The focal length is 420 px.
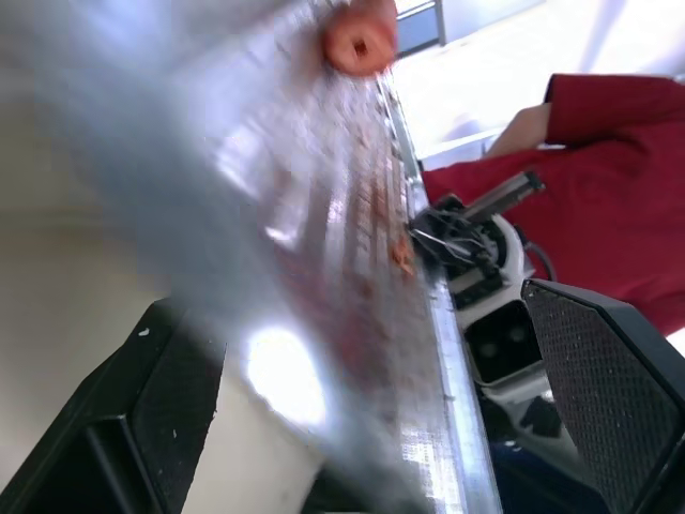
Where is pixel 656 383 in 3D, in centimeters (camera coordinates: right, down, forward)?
(4.5, 1.8, 6.0)

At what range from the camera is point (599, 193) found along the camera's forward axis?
0.793m

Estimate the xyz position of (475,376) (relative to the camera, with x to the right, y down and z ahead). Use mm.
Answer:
(74, 65, 232)

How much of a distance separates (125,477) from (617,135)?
0.985 metres

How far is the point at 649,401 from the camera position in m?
0.061

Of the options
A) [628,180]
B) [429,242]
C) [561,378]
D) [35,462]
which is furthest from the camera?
[628,180]

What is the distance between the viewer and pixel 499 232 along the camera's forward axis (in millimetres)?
245

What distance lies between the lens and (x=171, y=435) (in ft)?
0.226

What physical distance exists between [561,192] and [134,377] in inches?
34.58

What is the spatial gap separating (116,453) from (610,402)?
0.256ft

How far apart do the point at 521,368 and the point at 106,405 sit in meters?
0.209

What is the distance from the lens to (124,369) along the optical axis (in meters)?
0.066

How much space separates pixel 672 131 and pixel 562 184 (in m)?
0.227

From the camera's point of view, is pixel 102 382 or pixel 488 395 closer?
pixel 102 382

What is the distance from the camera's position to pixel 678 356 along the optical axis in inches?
2.53

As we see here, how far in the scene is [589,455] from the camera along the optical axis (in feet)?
0.247

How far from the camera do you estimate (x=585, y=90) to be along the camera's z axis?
813 mm

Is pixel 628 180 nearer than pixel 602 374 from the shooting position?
No

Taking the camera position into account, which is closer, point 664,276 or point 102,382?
point 102,382

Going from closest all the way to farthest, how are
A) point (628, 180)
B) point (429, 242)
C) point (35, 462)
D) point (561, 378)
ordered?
point (35, 462) → point (561, 378) → point (429, 242) → point (628, 180)

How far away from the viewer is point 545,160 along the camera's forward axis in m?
0.840

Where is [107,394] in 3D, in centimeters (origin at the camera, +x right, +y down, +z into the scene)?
(-3.5, 2.0, 6.2)
